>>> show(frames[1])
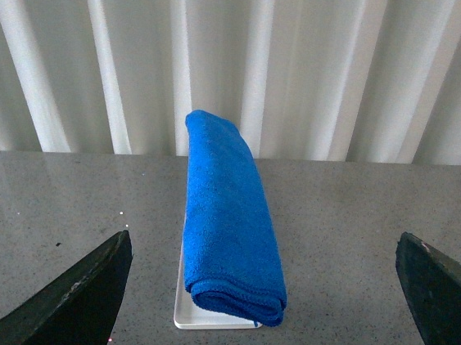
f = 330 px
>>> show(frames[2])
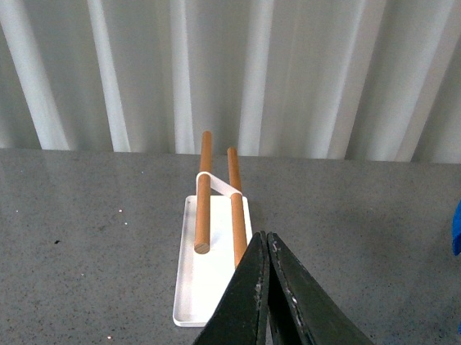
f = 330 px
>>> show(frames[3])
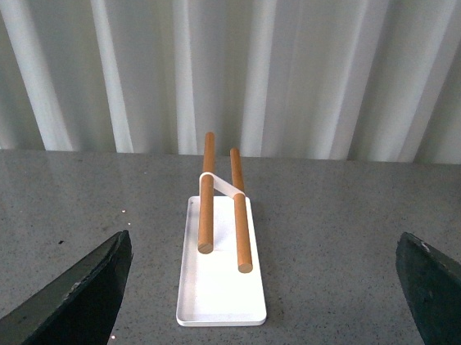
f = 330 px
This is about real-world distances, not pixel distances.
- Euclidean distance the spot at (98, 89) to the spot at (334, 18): 49 cm
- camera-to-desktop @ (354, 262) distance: 47 cm
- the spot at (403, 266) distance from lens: 10 cm
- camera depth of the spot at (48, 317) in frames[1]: 6 cm
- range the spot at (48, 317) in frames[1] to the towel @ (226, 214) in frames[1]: 27 cm
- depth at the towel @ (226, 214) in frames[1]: 34 cm
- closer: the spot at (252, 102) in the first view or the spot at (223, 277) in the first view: the spot at (223, 277) in the first view
